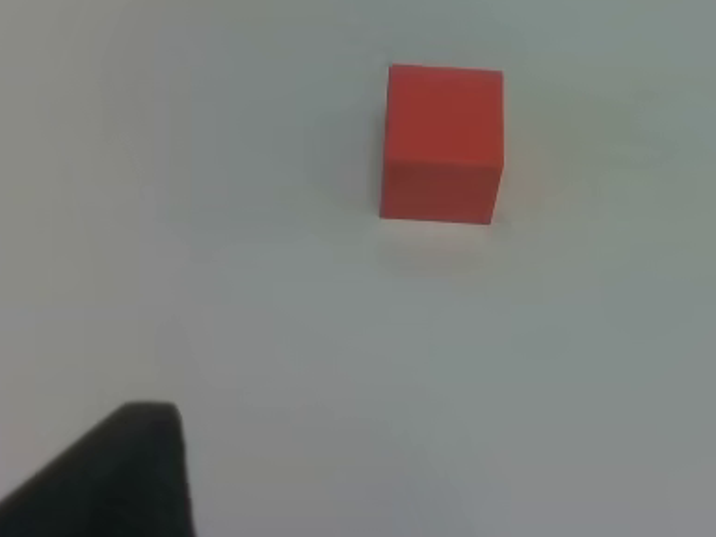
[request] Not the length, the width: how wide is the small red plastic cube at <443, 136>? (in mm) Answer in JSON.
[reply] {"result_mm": 39}
